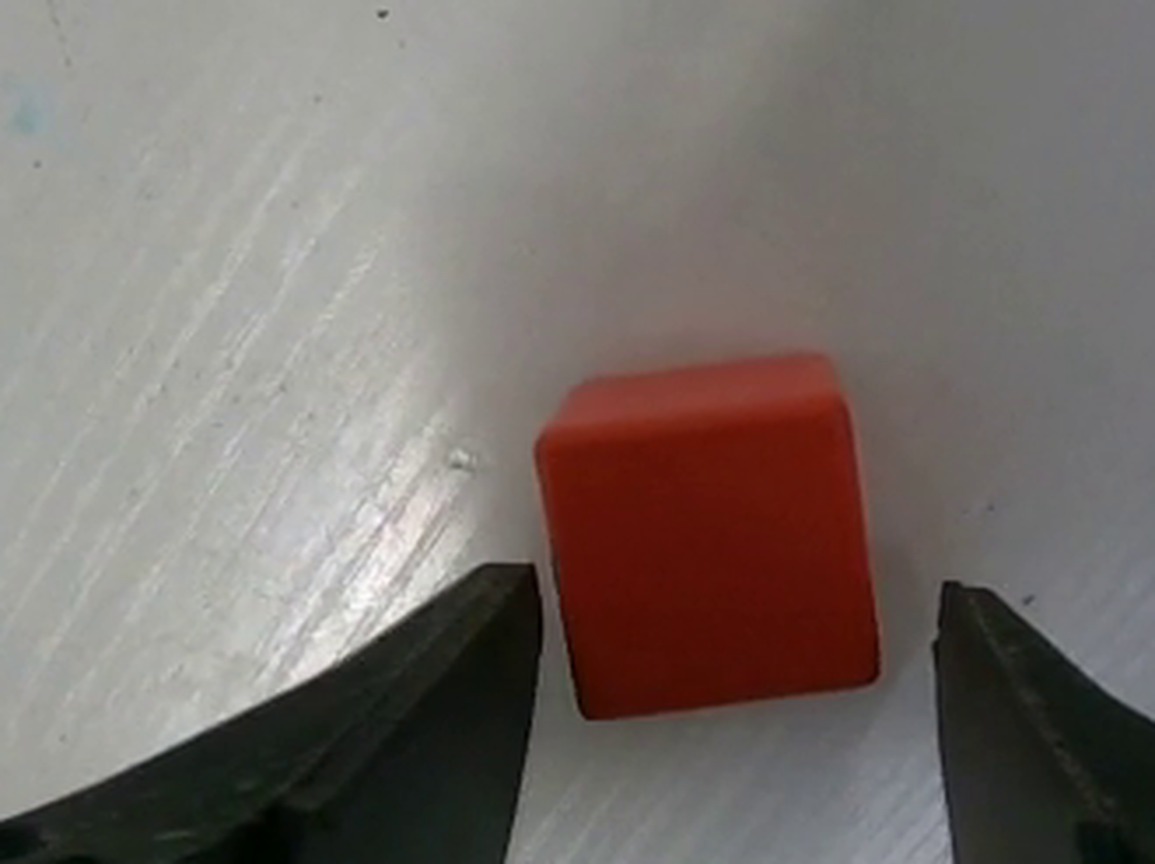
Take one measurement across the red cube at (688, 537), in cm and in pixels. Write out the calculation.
Real size ~ 2.9 cm
Edge pixels: (555, 555), (861, 515)
Apparent size = sqrt((861 - 555)**2 + (555 - 515)**2) = 309 px
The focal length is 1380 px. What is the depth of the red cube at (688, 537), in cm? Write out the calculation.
Depth = focal length * real size / apparent size = 1380 * 2.9 / 309 = 13.0 cm
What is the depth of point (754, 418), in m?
0.128
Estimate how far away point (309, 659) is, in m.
0.163
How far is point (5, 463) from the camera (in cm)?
15.7
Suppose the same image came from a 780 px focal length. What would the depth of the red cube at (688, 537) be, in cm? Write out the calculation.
Depth = focal length * real size / apparent size = 780 * 2.9 / 309 = 7.3 cm
